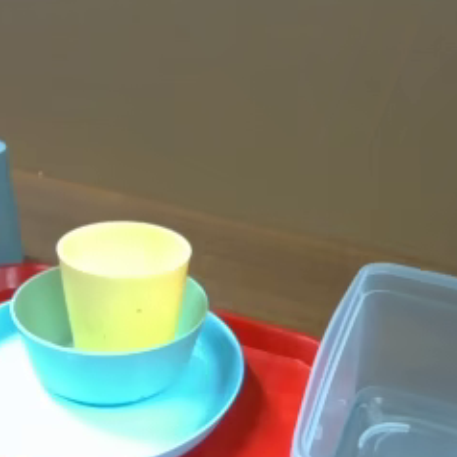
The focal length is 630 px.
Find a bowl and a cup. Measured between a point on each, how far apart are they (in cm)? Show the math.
Bowl: at (102, 379), depth: about 34.8 cm
Cup: at (125, 258), depth: about 36.6 cm
Difference across the image: about 6.8 cm
Depth difference = 36.6 - 34.8 = 1.8 cm
Straight-line distance = sqrt(difference across the image^2 + depth difference^2) = sqrt(6.8^2 + 1.8^2) = 7.0 cm
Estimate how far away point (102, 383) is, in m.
0.350
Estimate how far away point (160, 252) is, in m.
0.372
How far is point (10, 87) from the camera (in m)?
0.682
